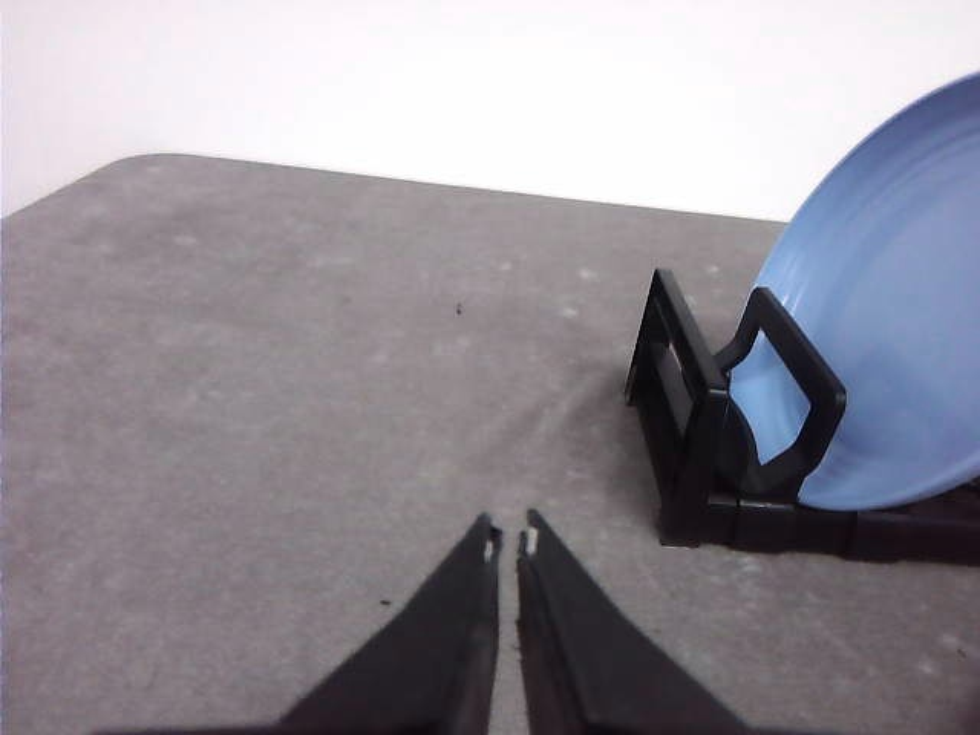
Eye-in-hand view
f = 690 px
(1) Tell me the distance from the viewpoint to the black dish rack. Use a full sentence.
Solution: In this image, the depth of the black dish rack is roughly 30.4 cm.
